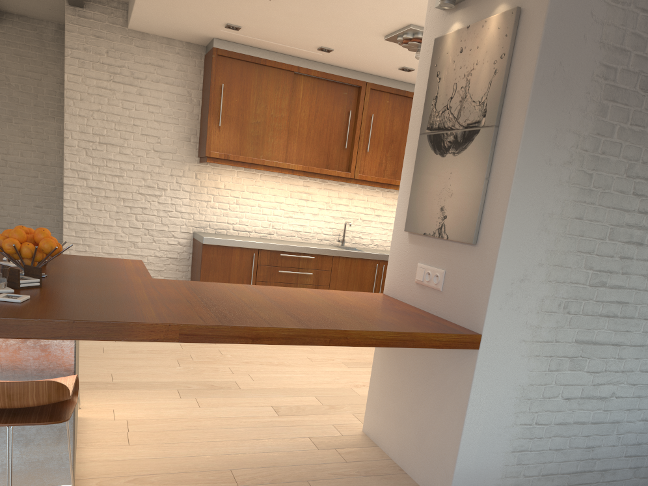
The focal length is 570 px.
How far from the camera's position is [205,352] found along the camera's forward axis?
493 centimetres

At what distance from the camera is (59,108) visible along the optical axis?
24.0ft

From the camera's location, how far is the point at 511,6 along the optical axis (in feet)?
8.90

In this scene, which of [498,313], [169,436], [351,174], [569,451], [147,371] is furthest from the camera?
[351,174]

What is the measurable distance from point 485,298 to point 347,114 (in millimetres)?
4360

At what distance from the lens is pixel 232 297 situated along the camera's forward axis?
2747 millimetres

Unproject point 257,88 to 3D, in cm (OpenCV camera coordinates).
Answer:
(-67, -154, 618)

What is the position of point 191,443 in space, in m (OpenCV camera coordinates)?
(-0.75, 1.12, 3.08)

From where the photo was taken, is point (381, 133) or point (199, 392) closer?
point (199, 392)

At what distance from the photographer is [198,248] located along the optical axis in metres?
6.17

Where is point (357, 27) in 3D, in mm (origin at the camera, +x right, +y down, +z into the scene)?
(273, -1719, 5023)

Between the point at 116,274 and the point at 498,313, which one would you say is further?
the point at 116,274

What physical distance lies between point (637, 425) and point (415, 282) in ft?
4.92

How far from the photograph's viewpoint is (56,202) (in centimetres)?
737

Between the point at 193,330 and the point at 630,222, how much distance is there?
2.15 m

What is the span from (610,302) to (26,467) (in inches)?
111

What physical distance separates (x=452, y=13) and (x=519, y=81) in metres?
0.75

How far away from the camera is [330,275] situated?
6.51 m

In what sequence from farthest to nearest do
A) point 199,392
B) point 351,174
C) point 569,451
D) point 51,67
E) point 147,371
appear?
1. point 51,67
2. point 351,174
3. point 147,371
4. point 199,392
5. point 569,451

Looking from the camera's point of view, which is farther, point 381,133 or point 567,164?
point 381,133

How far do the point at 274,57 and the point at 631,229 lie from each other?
4.31m

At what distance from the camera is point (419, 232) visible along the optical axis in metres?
3.15

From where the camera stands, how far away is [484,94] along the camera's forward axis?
277 cm
